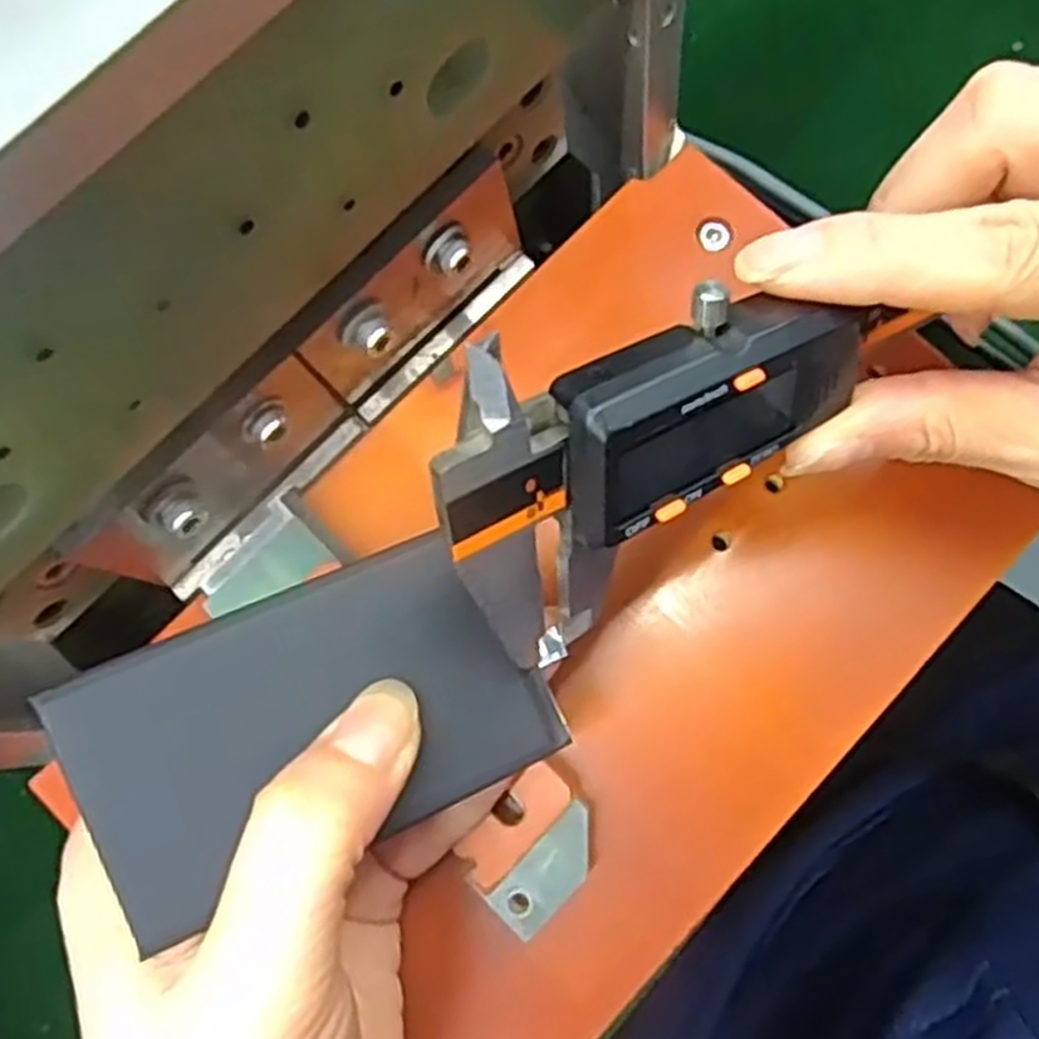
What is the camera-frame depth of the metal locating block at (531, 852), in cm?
21.0
